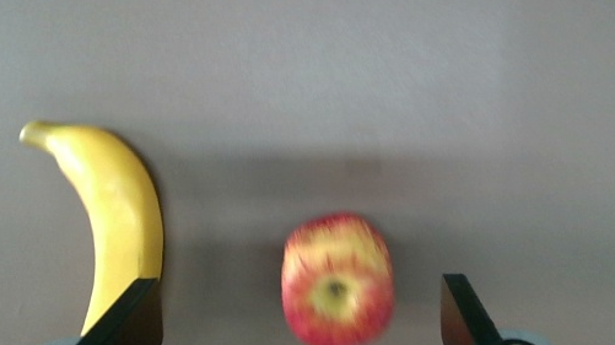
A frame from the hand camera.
[request] After giving the photo a quarter turn to the left, is the gripper above or below the banana at [111, 219]?
[reply] above
[request] For someone standing across from the camera and looking straight back at it, is the apple at [336, 281] to the left or right of the banana at [111, 219]?
[reply] left
[request] If you convert top-origin pixel y to y-up coordinates using y' = height - y, which has the smaller y', the banana at [111, 219] or the apple at [336, 281]?
[reply] the apple
